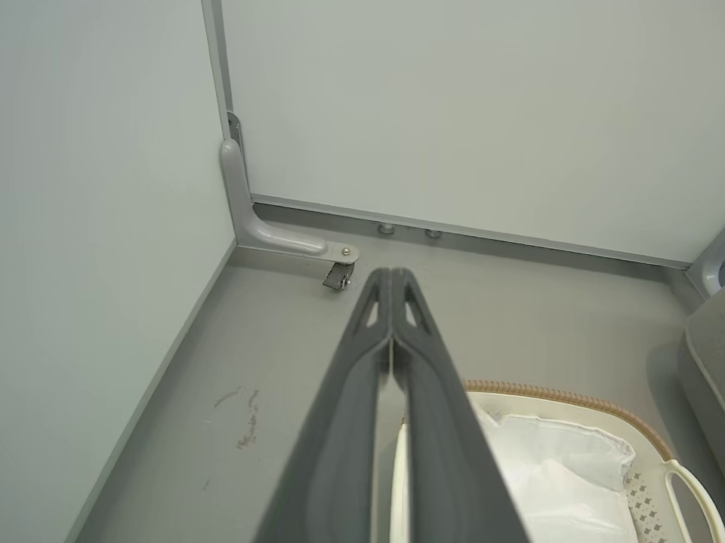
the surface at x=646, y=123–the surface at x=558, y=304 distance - 35.0 cm
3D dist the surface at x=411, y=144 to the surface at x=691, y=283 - 68.7 cm
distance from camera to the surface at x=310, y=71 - 55.0 cm
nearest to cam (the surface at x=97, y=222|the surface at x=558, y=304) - the surface at x=97, y=222
